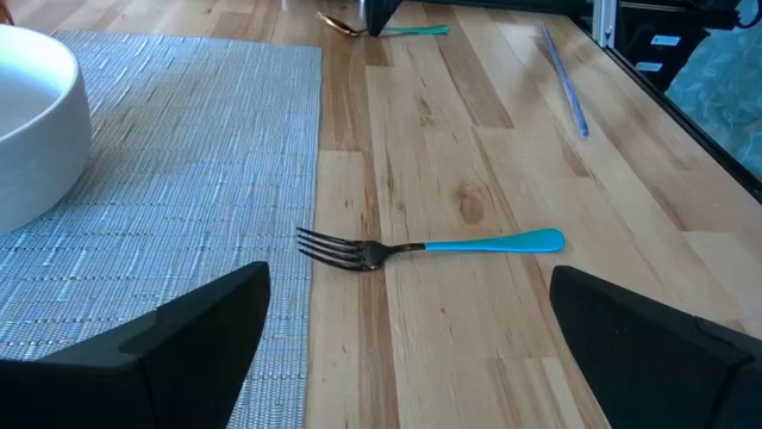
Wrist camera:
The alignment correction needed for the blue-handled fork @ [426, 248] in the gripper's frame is 16 mm to the right and 45 mm down.
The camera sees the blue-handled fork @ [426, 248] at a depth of 241 mm.
